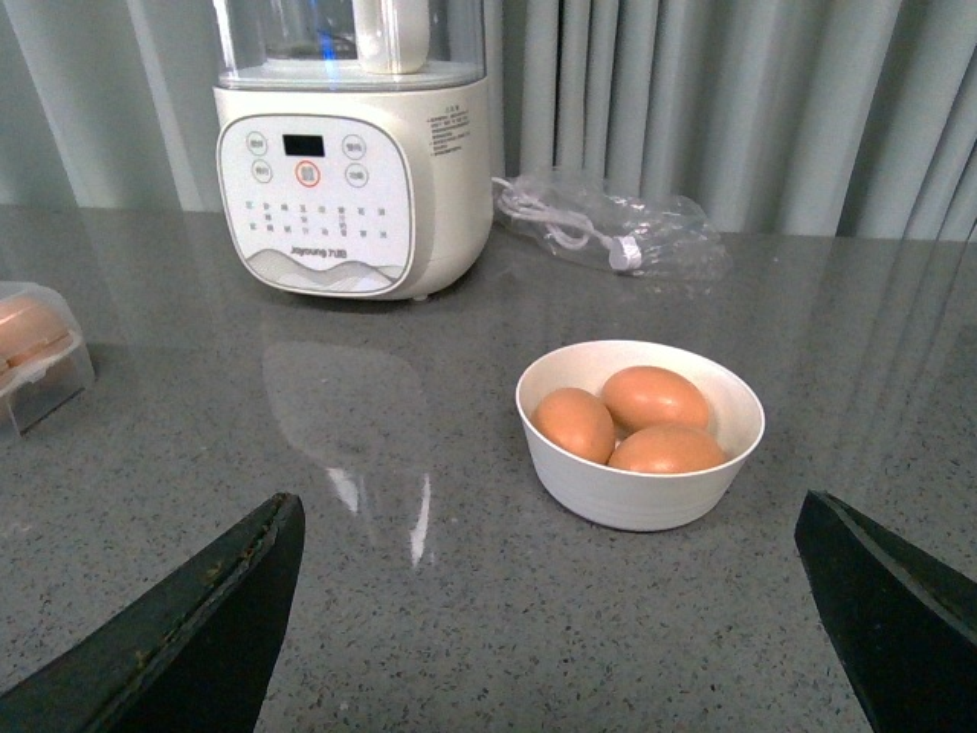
The separation between the fingertips and the white bowl at 641,489 measures 16.7 cm.
The separation between the fingertips and the white appliance at 354,174 measures 37.1 cm.
